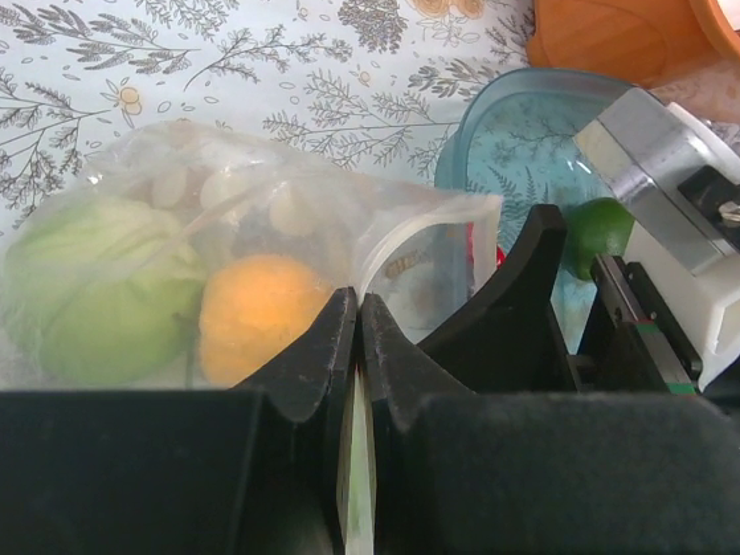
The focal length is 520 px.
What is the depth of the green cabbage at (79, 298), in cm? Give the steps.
Actual size ≈ 9.5 cm
Edge pixels: (4, 320), (202, 264)
Size in pixels = √((202 − 4)² + (320 − 264)²) = 206 px
Distance = focal length × actual size ÷ size in pixels = 520 × 9.5 ÷ 206 = 24.0 cm
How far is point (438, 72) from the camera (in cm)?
43.0
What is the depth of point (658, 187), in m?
0.162
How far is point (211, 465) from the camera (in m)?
0.031
